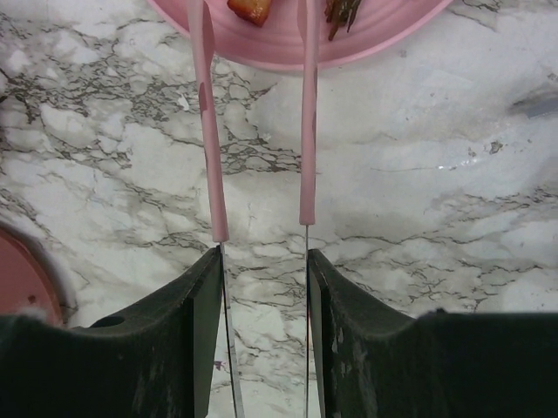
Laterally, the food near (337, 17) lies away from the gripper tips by 1.4 in right.
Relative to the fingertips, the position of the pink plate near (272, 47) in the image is higher.
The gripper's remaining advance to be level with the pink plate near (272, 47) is 4.1 in.
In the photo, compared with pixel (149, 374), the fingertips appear higher.
